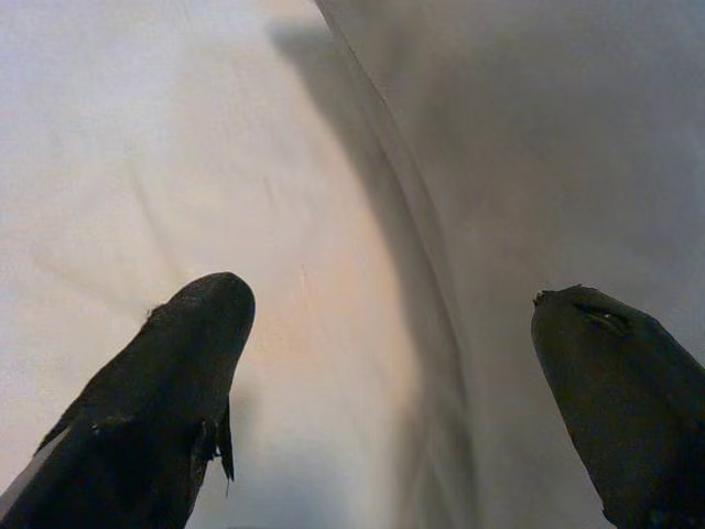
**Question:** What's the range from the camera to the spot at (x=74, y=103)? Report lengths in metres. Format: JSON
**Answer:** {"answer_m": 0.302}

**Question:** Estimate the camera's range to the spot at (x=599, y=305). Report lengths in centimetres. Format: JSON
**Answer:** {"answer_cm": 8.4}

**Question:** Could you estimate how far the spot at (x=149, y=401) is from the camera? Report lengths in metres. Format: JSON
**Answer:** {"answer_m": 0.061}

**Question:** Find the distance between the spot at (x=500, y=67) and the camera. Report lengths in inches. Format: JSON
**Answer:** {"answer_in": 6.2}

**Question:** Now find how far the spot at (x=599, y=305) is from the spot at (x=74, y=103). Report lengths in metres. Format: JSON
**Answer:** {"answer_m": 0.343}

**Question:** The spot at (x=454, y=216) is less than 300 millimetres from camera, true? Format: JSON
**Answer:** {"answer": true}

